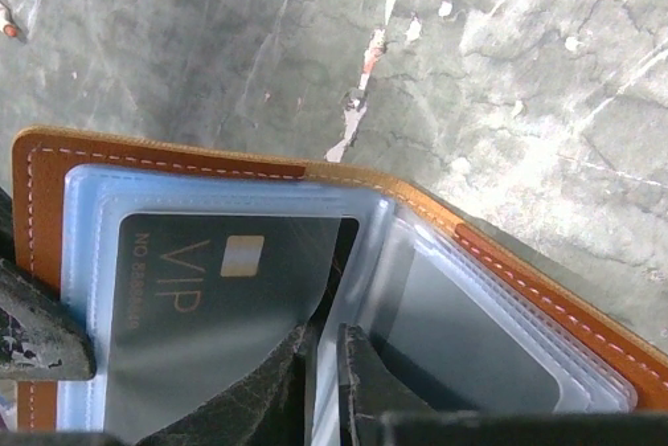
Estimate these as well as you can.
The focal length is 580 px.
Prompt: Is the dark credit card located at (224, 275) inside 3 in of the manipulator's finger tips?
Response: Yep

